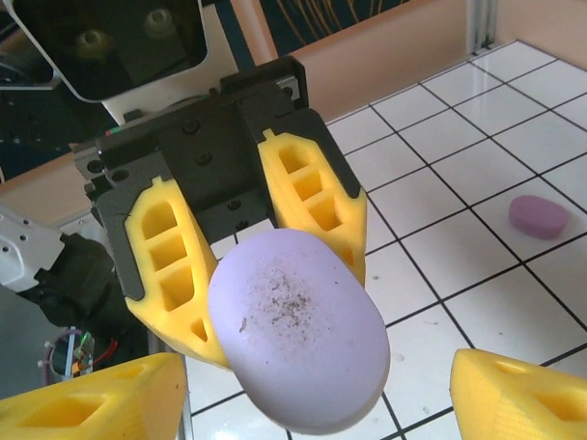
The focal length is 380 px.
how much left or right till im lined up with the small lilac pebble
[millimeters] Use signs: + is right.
251
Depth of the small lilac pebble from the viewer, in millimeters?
421
